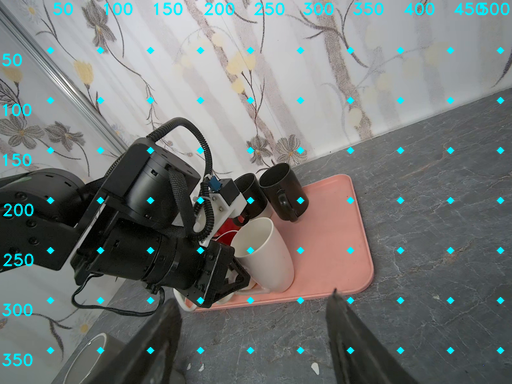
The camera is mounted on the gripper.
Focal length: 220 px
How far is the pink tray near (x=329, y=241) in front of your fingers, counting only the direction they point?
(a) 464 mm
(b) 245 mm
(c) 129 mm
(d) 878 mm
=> (b)
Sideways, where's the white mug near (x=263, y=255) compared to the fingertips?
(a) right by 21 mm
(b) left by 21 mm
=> (a)
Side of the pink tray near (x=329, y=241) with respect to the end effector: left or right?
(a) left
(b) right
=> (b)
